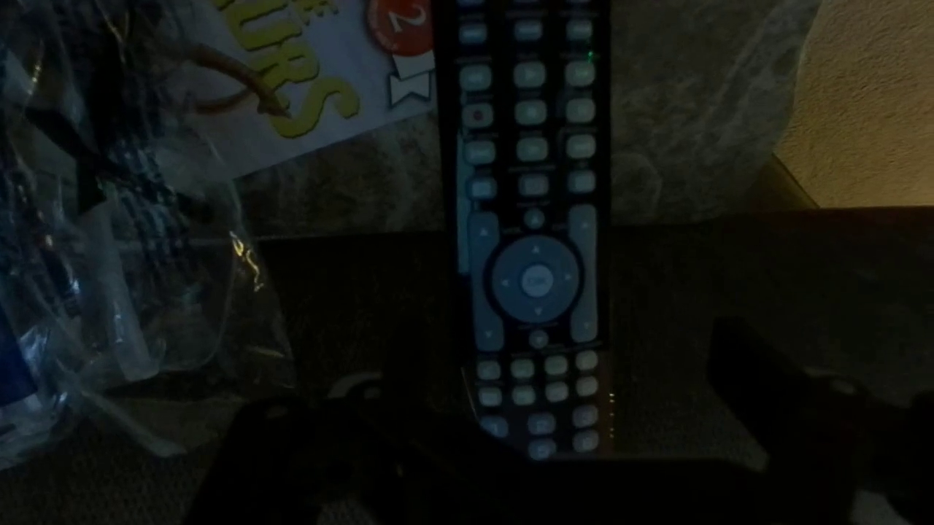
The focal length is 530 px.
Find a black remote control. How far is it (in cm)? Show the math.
Location: (520, 48)
Edge pixels: (449, 230), (608, 228)
Size in pixels = sqrt((608 - 449)^2 + (230 - 228)^2) = 159 px
True size ≈ 4.6 cm
Distance from the camera = focal length * true size / size in pixels = 530 * 4.6 / 159 = 15.3 cm
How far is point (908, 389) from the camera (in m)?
0.227
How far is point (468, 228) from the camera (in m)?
0.150
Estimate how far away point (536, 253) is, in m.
0.150
